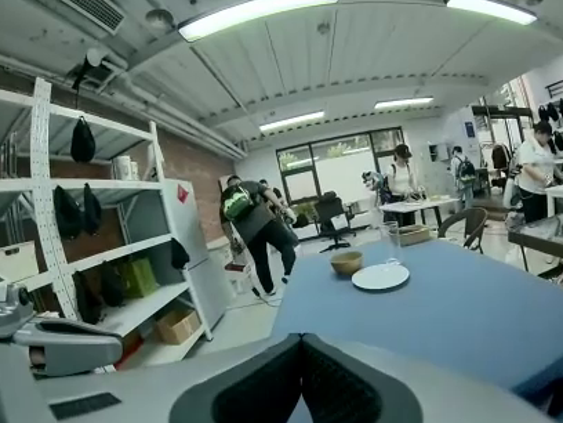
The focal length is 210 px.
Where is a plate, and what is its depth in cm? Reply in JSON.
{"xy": [376, 278], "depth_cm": 55.5}
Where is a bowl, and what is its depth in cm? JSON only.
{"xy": [345, 264], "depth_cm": 62.3}
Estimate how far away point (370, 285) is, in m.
0.522
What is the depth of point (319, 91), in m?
3.110
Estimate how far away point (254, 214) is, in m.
2.191
